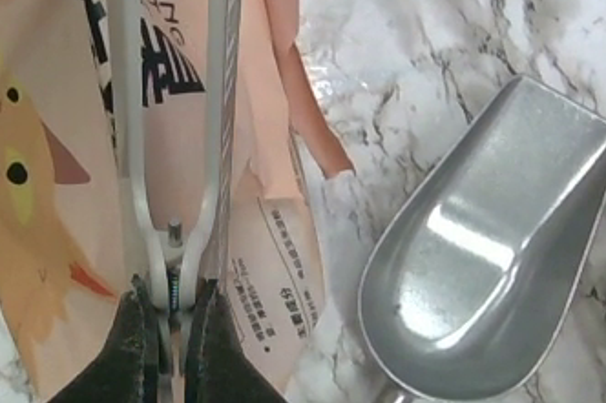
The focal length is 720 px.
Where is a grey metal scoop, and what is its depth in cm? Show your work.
Pixel: (473, 268)
Endpoints: (387, 231), (563, 320)
Apparent span = sqrt((563 - 387)^2 + (320 - 231)^2) = 197 px
Physical span: about 8.1 cm
Distance from the camera = focal length * physical span / apparent span = 720 * 8.1 / 197 = 29.6 cm
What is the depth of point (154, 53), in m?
0.18
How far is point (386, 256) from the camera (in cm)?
32.8
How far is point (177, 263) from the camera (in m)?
0.14
